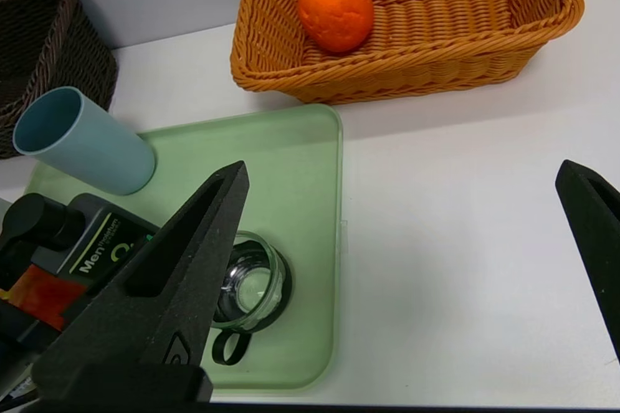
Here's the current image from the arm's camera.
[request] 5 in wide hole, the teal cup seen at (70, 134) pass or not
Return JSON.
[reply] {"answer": true}
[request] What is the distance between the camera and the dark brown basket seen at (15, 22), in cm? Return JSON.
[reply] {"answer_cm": 50.4}
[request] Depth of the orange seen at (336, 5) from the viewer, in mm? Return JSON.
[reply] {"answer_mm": 375}
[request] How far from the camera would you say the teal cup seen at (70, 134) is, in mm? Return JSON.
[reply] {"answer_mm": 345}
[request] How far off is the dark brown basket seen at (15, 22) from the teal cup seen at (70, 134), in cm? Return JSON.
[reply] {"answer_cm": 29.4}
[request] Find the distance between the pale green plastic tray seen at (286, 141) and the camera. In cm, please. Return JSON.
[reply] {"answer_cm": 41.7}
